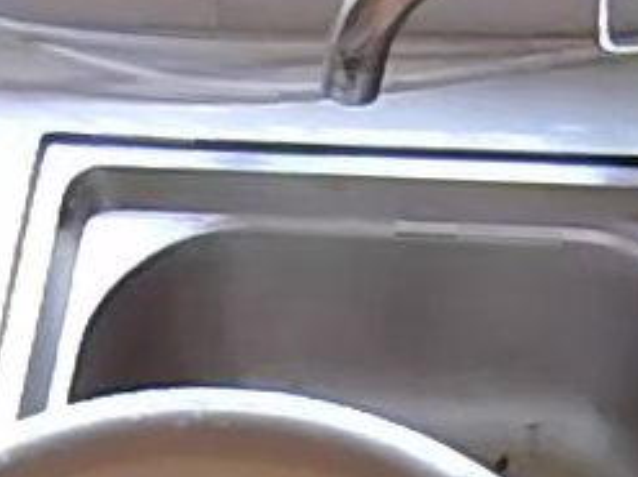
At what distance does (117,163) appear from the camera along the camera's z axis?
0.824 m

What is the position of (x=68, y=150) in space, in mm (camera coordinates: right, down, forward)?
(-130, -46, 828)

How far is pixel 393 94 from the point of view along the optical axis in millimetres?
846

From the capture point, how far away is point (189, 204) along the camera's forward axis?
83.7 cm

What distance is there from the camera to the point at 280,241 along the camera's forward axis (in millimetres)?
832

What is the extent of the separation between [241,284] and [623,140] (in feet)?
0.690

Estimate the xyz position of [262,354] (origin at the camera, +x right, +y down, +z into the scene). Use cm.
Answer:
(-3.0, 6.2, 84.9)

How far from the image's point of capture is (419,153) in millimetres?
843

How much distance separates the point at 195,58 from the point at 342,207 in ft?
0.382

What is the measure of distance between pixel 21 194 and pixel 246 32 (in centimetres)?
15.8

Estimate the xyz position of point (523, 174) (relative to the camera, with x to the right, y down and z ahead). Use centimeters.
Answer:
(10.6, -3.3, 83.7)

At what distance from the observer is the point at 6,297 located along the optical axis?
2.534ft

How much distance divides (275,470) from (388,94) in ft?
0.998

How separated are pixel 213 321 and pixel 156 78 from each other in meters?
0.135

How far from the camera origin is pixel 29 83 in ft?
2.833

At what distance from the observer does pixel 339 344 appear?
2.794 feet

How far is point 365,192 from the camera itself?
0.839 m

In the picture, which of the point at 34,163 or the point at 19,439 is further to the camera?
the point at 34,163

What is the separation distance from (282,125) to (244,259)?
2.95 inches
